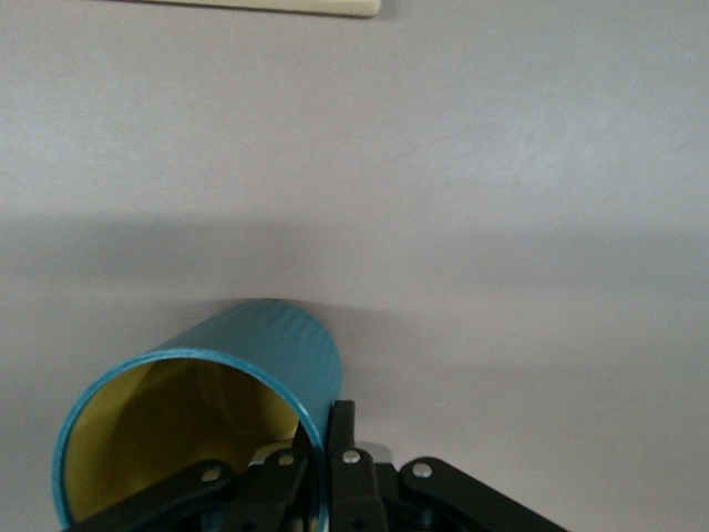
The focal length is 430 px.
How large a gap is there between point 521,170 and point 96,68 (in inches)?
7.93

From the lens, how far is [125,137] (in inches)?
7.76

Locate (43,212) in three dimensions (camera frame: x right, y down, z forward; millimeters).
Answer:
(-149, -26, 201)

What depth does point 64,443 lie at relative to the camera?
12.3cm

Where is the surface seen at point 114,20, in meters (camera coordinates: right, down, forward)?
(-0.108, -0.110, 0.189)

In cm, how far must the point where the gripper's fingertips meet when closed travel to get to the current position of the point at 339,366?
4.8

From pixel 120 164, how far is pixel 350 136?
0.356 feet

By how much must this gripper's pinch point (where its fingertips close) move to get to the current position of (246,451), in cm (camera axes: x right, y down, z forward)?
(-4.3, 2.9, 4.2)

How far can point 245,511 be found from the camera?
89 mm

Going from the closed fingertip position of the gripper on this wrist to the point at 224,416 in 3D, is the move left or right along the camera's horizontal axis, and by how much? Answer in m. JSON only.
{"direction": "left", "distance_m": 0.055}

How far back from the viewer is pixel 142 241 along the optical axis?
0.20m

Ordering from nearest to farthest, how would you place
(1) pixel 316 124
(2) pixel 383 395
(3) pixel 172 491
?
(3) pixel 172 491
(1) pixel 316 124
(2) pixel 383 395

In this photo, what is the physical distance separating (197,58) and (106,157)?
63 mm

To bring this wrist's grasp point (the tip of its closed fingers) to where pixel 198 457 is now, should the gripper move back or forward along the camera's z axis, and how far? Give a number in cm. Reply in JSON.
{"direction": "forward", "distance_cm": 1.9}

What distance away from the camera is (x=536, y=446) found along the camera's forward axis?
0.23m

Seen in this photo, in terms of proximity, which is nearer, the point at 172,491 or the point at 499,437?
the point at 172,491

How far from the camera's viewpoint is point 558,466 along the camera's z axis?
230 mm

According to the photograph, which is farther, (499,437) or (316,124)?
(499,437)

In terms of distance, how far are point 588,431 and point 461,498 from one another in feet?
0.55

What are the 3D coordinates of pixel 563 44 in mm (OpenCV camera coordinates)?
(95, -103, 196)

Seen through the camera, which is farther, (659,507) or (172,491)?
(659,507)

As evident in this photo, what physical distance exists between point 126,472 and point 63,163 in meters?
0.14

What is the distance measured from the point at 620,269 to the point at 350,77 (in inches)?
6.41

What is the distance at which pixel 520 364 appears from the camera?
22.0cm

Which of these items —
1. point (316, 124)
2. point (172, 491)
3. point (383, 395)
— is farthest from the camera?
point (383, 395)

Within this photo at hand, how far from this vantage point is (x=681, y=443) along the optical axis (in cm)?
23.0

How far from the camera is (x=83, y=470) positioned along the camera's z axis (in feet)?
0.43
